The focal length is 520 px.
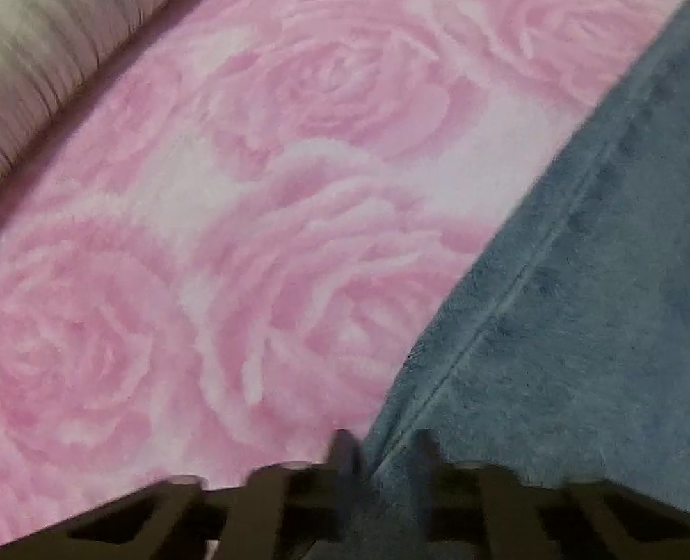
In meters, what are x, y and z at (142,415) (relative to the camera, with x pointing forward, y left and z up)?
(0.150, 0.064, -0.041)

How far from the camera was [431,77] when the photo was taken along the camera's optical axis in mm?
188

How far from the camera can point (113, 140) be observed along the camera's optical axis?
0.204 m

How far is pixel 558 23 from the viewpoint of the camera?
7.86 inches

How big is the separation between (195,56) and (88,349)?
0.450 feet

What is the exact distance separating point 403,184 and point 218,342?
78 millimetres

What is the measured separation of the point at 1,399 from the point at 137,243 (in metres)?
0.080

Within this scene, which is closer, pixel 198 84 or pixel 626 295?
pixel 626 295

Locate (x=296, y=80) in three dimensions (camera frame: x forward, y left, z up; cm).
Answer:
(19.5, 2.0, 7.9)

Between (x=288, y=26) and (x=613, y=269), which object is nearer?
(x=613, y=269)

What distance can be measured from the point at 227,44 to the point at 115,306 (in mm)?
127

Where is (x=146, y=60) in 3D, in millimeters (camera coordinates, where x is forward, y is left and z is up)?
(226, 97, 109)

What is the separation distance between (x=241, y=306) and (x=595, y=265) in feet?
0.366

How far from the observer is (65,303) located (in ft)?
0.565

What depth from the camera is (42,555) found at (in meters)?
0.065

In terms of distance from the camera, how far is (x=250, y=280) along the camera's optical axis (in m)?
0.162

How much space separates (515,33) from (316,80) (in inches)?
3.43

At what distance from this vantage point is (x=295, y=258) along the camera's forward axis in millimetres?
163

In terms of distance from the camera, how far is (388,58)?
194 mm

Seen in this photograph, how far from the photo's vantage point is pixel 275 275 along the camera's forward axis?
162mm
